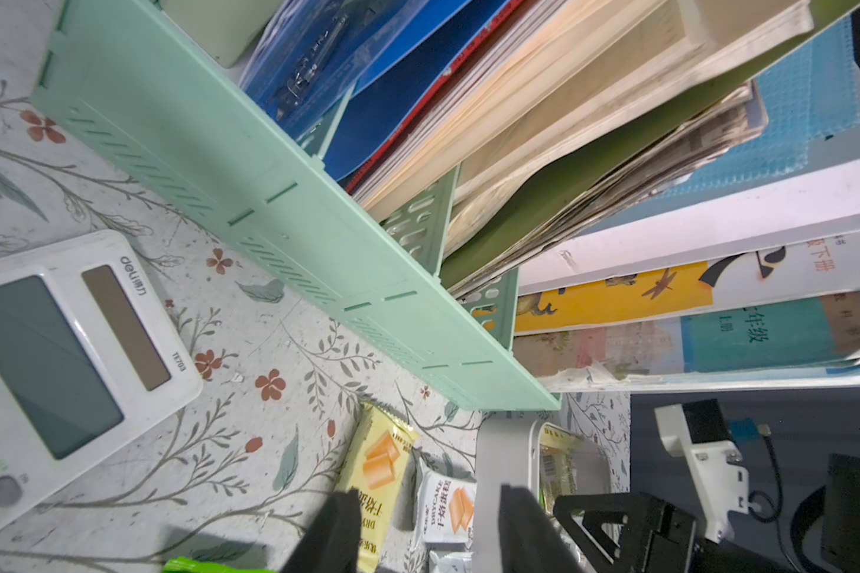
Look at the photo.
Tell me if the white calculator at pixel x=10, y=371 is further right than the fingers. No.
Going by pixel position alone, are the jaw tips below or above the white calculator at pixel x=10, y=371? Below.
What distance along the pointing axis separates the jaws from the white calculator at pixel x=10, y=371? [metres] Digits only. 0.046
